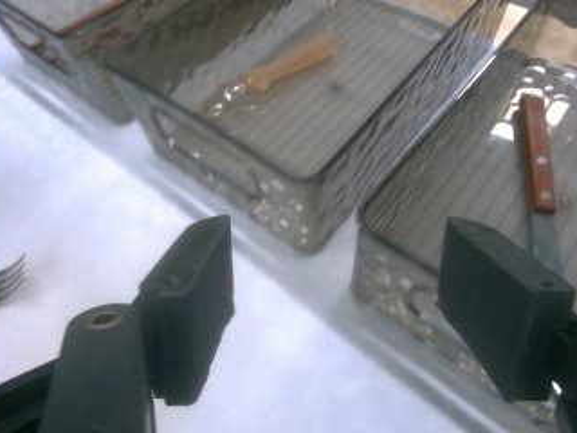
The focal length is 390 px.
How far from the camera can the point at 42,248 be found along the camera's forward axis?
0.255 m

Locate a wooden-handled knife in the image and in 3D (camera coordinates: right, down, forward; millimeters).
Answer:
[538,166], at (162, -32, 248)

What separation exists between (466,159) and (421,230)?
6.7cm

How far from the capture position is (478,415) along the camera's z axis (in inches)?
7.35

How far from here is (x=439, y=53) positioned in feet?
0.723

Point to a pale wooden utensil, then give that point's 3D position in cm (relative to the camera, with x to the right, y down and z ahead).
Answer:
[280, 65], at (-0.6, -11.8, 30.6)

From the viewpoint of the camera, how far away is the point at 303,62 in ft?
1.027

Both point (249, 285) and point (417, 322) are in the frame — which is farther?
point (249, 285)

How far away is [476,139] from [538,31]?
0.327 feet

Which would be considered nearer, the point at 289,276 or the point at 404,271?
the point at 404,271

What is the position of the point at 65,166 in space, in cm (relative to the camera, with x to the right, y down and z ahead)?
(-16.3, -3.6, 29.0)

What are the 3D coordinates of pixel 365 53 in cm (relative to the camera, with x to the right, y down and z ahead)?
(6.5, -13.8, 32.9)

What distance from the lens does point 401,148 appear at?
0.866 ft

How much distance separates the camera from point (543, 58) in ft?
1.007

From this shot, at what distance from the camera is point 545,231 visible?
0.231 m

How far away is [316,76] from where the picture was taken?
1.040 feet

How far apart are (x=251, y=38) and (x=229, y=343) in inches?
9.28

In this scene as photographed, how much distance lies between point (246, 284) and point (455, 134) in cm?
15.4

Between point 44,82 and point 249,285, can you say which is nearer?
point 249,285
